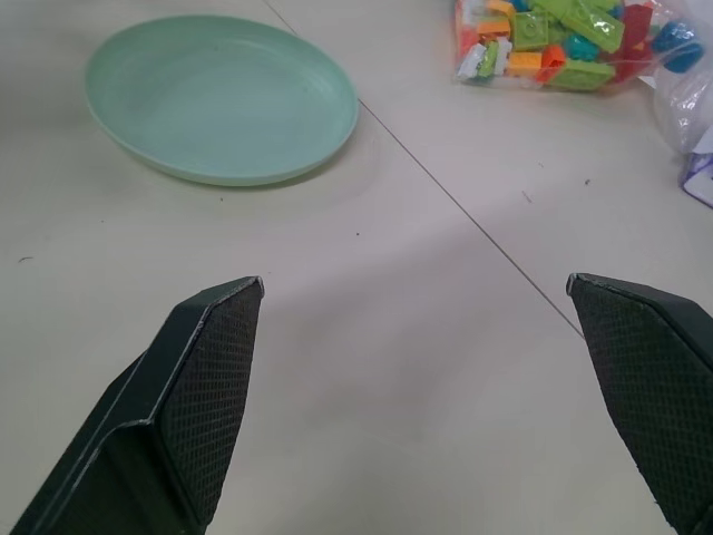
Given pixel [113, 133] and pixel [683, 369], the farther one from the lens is pixel [113, 133].
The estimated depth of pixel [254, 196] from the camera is 11.6 inches.
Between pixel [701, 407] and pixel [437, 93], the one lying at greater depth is pixel [437, 93].
